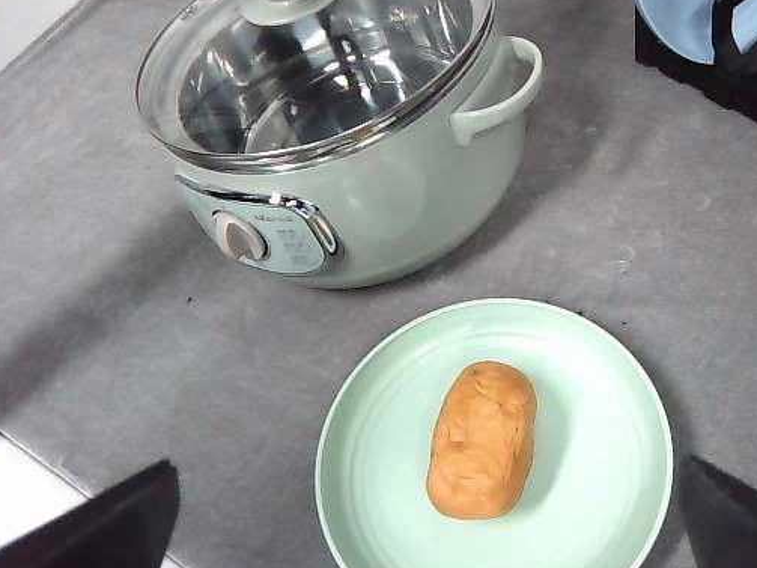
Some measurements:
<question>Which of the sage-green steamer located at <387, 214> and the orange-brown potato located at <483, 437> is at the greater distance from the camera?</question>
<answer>the sage-green steamer</answer>
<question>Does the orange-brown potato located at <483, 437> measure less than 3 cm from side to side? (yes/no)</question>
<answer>no</answer>
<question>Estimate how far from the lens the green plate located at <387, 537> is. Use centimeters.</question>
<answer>approximately 38.3 cm</answer>
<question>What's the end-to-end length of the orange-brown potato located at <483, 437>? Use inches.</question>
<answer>approximately 3.4 in</answer>
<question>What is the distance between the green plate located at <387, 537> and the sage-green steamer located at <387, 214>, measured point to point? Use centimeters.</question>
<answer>approximately 18.7 cm</answer>
